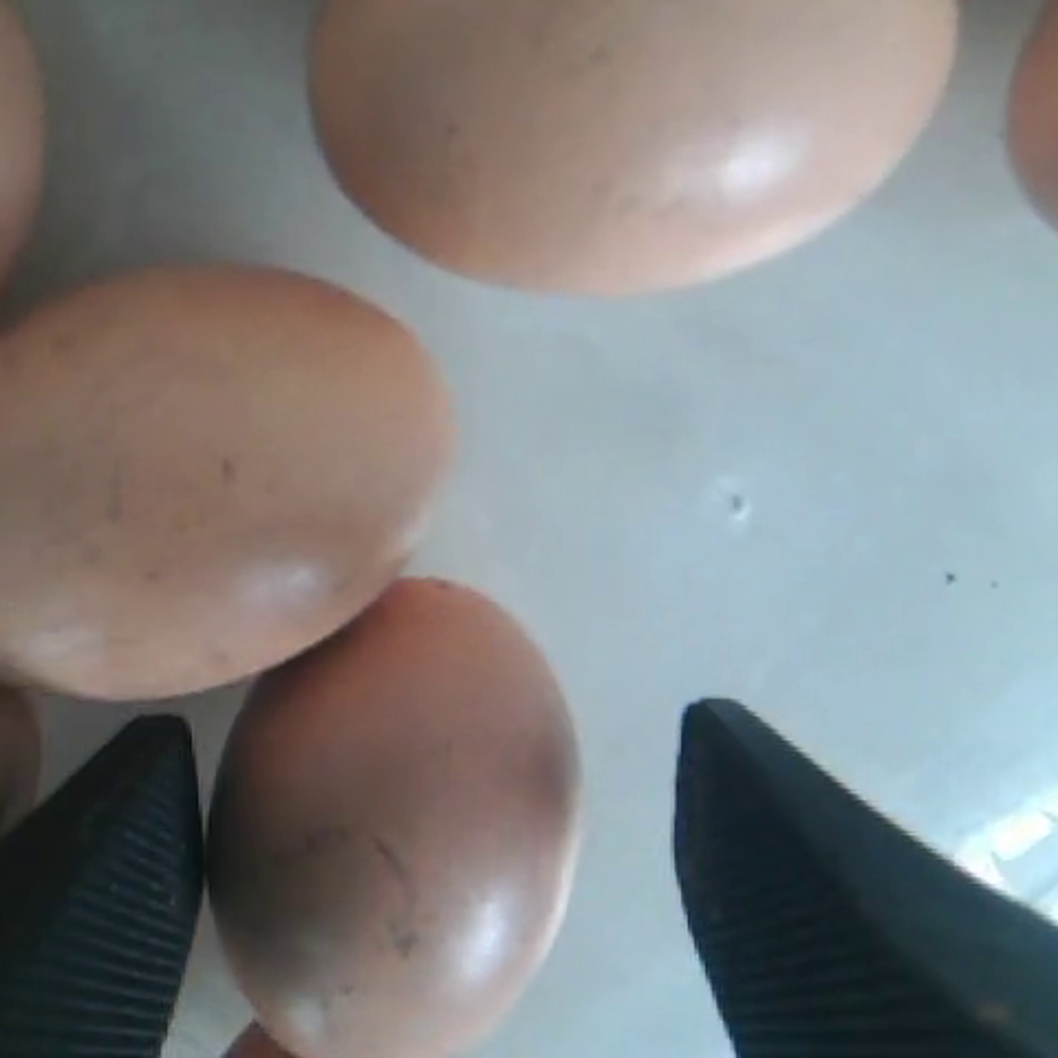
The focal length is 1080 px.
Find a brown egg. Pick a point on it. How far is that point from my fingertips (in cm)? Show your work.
Where the fingertips would meet: pixel (436, 791), depth ~ 12.0 cm
Brown egg: pixel (393, 814), depth ~ 10.3 cm
Forward = object depth - fingertip depth = 10.3 - 12.0 = -1.7 cm
Right of the fingertips ~ -0.4 cm
Down from the fingertips ~ -0.3 cm
Total distance = sqrt(forward**2 + right**2 + down**2) = sqrt((-1.7)**2 + (-0.4)**2 + (-0.3)**2) = 1.8 cm
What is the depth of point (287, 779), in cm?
10.8
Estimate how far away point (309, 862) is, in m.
0.104
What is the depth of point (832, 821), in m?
0.090
